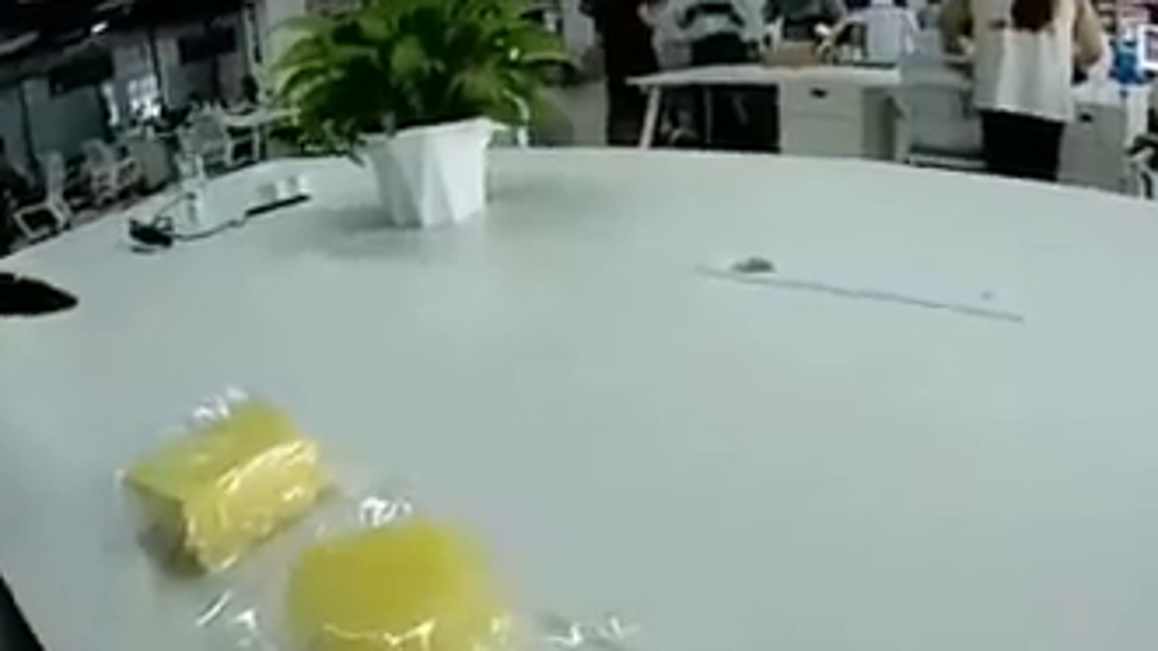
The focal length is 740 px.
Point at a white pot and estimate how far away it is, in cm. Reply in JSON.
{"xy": [428, 169], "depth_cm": 86.3}
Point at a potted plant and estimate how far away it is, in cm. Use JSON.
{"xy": [407, 82], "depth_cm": 79.2}
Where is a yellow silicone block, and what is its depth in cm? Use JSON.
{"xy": [400, 617], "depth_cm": 23.5}
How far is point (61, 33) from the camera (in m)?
4.66
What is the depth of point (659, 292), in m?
0.61
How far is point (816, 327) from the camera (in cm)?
51.4
